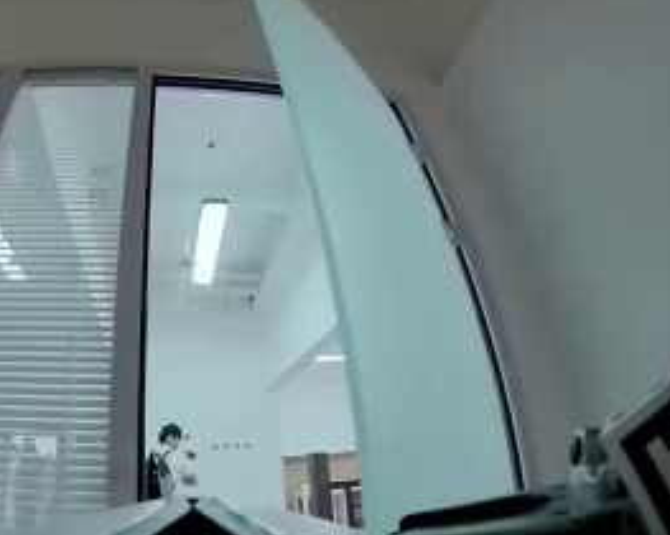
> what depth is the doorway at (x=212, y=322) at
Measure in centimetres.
around 384.9 centimetres
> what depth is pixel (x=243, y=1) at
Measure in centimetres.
around 155.4 centimetres
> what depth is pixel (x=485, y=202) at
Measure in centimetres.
around 133.0 centimetres
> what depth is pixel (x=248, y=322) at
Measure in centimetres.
around 403.4 centimetres
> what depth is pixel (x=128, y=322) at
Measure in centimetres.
around 67.9 centimetres
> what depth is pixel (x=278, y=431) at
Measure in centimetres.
around 353.8 centimetres
